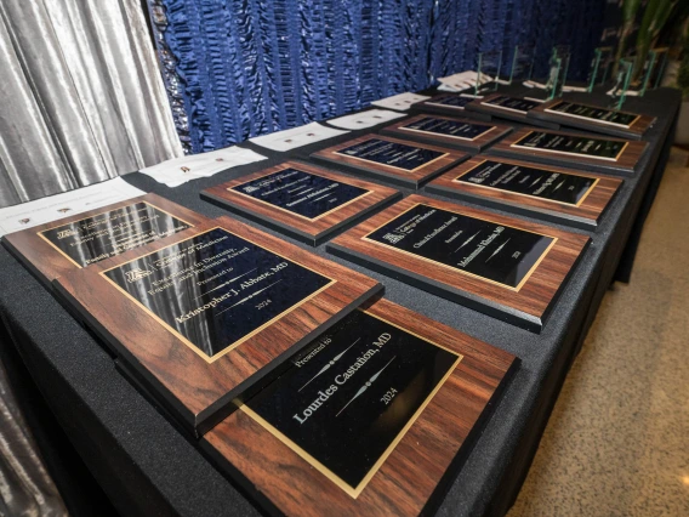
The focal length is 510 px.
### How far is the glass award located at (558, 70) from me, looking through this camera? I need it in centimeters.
The depth of the glass award located at (558, 70) is 143.5 cm.

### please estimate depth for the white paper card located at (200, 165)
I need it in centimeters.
Seen from the camera, the white paper card located at (200, 165) lies at a depth of 103.4 cm.

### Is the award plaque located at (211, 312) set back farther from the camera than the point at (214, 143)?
No

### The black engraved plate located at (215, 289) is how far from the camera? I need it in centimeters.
The black engraved plate located at (215, 289) is at a depth of 57.2 cm.

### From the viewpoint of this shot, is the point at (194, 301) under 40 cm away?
No

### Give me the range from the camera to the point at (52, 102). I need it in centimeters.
In camera coordinates, the point at (52, 102) has a depth of 92.6 cm.

